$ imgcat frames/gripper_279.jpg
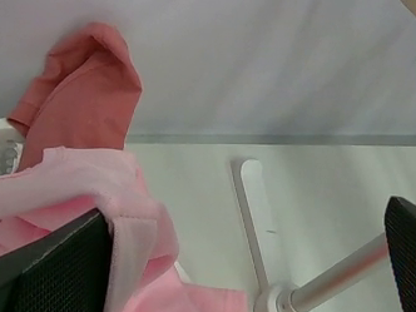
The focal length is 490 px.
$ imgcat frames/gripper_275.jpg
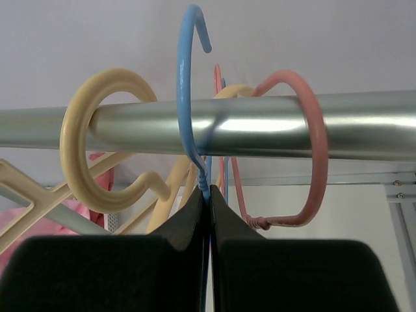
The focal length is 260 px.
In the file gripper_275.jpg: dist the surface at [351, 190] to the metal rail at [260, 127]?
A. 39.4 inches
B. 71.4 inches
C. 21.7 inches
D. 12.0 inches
C.
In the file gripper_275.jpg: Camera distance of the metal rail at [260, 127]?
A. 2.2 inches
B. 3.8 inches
B.
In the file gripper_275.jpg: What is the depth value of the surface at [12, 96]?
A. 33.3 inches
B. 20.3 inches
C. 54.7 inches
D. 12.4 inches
B.
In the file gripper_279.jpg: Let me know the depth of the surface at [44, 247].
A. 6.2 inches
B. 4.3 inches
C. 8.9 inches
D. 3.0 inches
B.
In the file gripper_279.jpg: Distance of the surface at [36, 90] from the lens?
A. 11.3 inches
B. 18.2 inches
B.
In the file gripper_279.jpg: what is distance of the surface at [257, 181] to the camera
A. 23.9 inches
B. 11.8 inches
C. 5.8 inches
A.
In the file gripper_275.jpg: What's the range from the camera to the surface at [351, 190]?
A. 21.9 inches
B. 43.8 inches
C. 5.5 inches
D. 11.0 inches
A.
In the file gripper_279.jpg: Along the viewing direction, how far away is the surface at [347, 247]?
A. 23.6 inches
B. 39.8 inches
A.
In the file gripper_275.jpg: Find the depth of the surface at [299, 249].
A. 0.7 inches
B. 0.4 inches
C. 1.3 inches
C.
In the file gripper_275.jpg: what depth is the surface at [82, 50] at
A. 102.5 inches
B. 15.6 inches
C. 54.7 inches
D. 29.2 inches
B.
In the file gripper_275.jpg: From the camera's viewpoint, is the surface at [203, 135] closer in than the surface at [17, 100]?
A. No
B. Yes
B.
